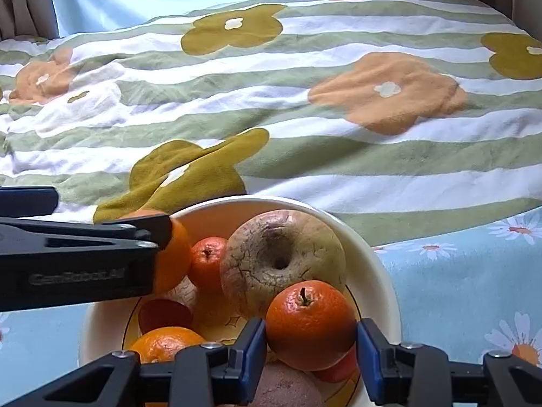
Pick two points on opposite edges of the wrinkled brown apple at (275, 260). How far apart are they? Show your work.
Real size ≈ 6.9 cm
Opposite edges: (221, 278), (339, 240)
Apparent size = √((339 - 221)² + (278 - 240)²) = 124 px
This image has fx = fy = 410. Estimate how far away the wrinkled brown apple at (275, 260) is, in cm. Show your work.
Distance from the camera = focal length × real size / apparent size = 410 × 6.9 / 124 = 22.8 cm
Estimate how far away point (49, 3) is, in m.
1.11
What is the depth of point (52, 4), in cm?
113.2
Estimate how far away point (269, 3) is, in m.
0.98
